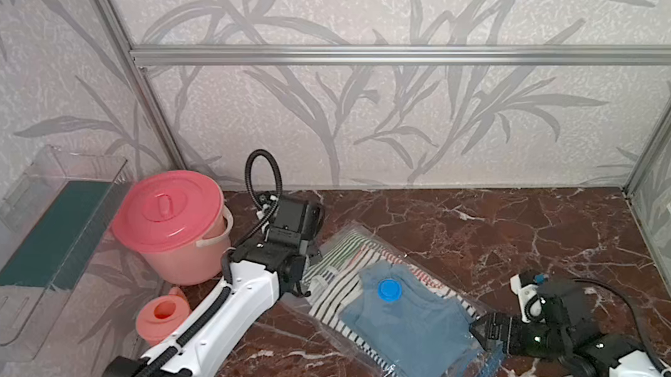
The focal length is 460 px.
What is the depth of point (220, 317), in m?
0.512
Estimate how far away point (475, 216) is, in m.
1.174
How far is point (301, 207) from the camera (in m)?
0.667
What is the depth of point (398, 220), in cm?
116.8
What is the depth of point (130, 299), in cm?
99.7
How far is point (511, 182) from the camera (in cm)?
126.8
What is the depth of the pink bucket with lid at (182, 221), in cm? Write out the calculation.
Edges: (145, 253), (219, 189)
Actual span ≈ 18.8 cm
Apparent span = sqrt((219 - 145)^2 + (253 - 189)^2) = 98 px
Distance from the camera = focal length * actual span / apparent span = 460 * 18.8 / 98 = 88.2 cm
